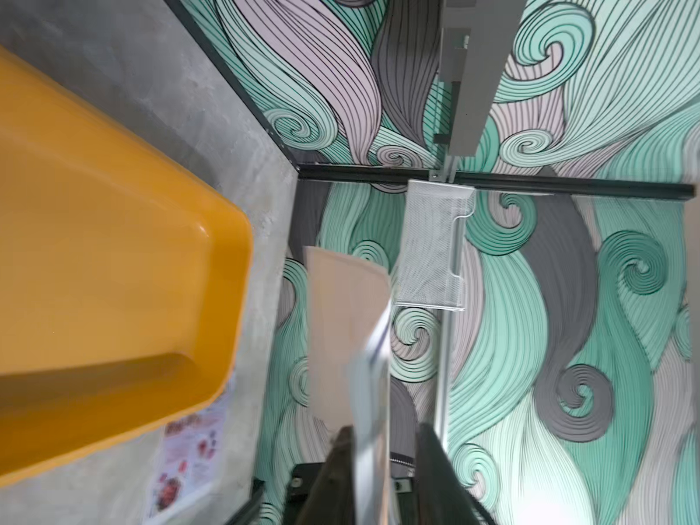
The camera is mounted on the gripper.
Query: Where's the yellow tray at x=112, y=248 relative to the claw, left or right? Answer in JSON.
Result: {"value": "left"}
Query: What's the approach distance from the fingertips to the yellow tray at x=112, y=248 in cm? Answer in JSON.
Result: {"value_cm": 22.2}
